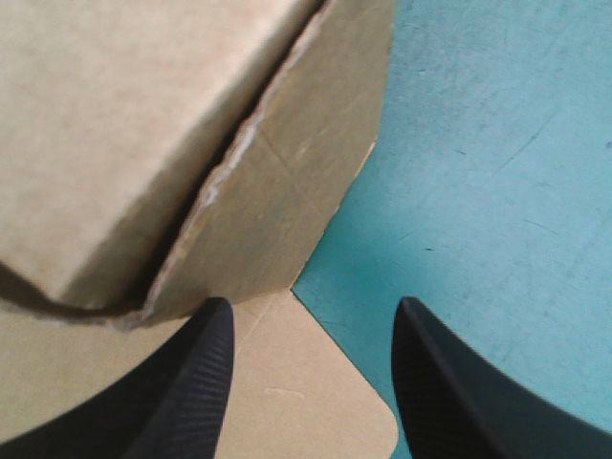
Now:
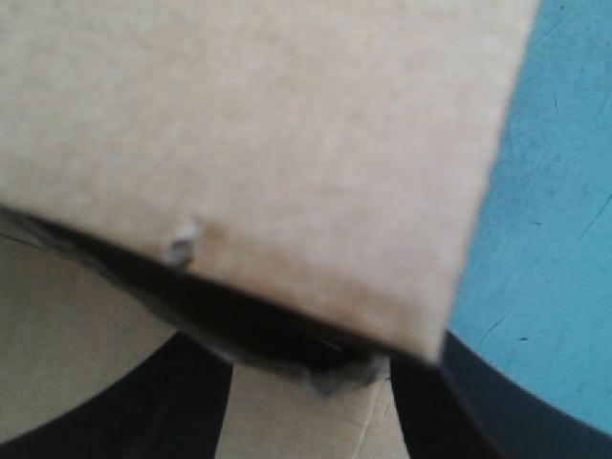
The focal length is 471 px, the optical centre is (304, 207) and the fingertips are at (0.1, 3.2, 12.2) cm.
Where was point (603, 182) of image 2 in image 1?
[530, 122]
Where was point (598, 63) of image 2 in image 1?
[554, 4]
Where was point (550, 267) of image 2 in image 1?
[464, 193]
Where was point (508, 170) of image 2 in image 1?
[448, 100]
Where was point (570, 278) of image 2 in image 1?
[480, 205]
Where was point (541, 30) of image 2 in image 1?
out of view
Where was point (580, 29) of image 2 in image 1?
out of view
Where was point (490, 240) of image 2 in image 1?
[417, 162]
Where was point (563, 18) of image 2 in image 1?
out of view
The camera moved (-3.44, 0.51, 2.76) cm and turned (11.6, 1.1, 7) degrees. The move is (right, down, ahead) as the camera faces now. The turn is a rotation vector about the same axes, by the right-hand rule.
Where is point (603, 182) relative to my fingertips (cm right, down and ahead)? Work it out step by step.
In image 1: (530, 122)
Lens distortion: small
Corrected for the turn = (530, 122) rotated by (-11.6, -1.1, -7) degrees = (508, 193)
Shift in x = 508 - 603 = -95 px
Pixels from centre = 508 - 304 = 204 px
Depth = (focal length × move right - pixels from centre × move ahead) / shift = (471 × (-3.44) - 204 × 2.76) / (-95) = (-1620.24 - 563.04) / (-95) = -2183.28 / (-95) = 23.0 cm
Right of the camera ≈ 14.4 cm
Down from the camera ≈ -1.2 cm
Offset = (right, down, depth) - fingertips = (14.4, -1.2, 23.0) - (0.1, 3.2, 12.2) = (14.3, -4.4, 10.8) cm
Between the fingers? no
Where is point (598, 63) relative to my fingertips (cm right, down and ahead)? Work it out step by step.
In image 1: (554, 4)
Lens distortion: small
Corrected for the turn = (554, 4) rotated by (-11.6, -1.1, -7) degrees = (507, 85)
Shift in x = 507 - 598 = -91 px
Pixels from centre = 507 - 304 = 203 px
Depth = (focal length × move right - pixels from centre × move ahead) / shift = (471 × (-3.44) - 203 × 2.76) / (-91) = (-1620.24 - 560.28) / (-91) = -2180.52 / (-91) = 24.0 cm
Right of the camera ≈ 14.8 cm
Down from the camera ≈ -7.2 cm
Offset = (right, down, depth) - fingertips = (14.8, -7.2, 24.0) - (0.1, 3.2, 12.2) = (14.7, -10.4, 11.8) cm
Between the fingers? no
